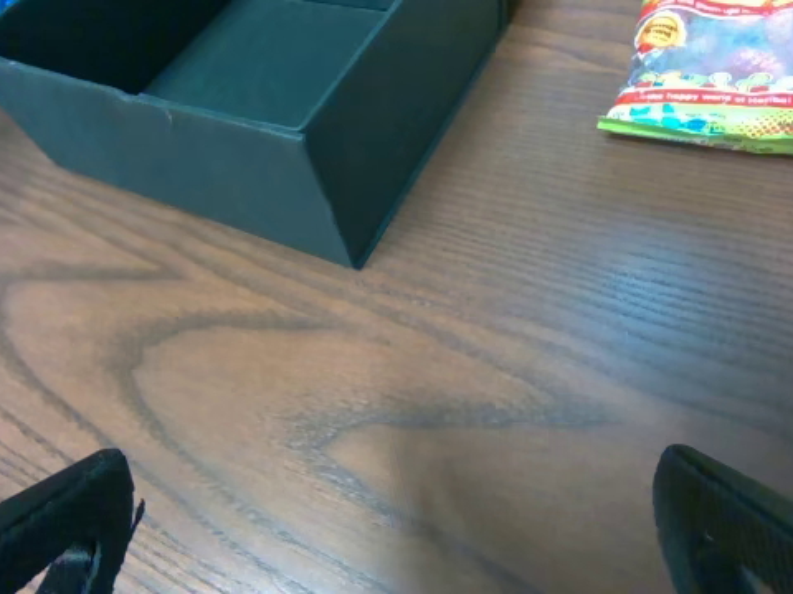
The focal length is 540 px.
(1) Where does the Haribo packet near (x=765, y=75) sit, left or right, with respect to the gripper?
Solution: right
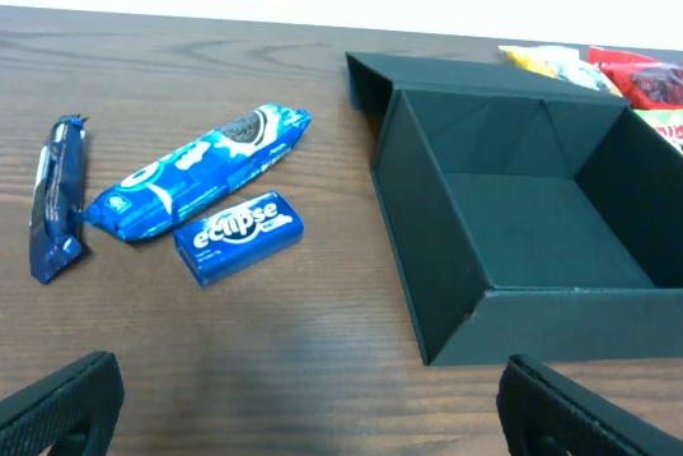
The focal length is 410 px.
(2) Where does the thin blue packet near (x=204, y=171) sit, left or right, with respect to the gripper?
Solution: left
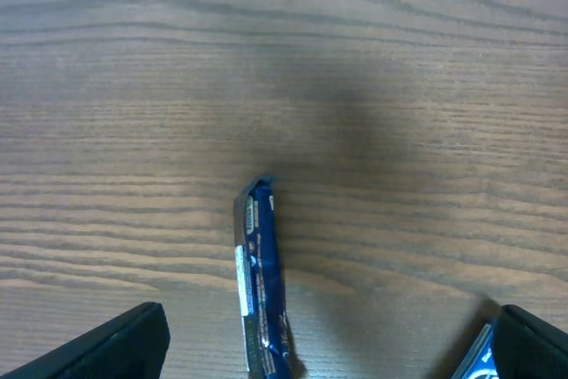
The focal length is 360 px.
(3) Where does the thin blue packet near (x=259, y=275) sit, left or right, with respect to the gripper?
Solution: left
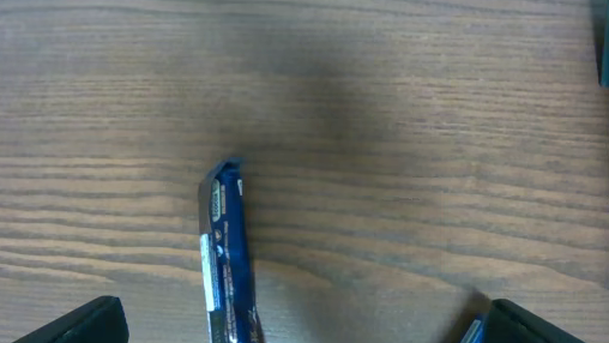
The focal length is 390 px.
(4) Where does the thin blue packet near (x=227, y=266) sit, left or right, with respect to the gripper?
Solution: left
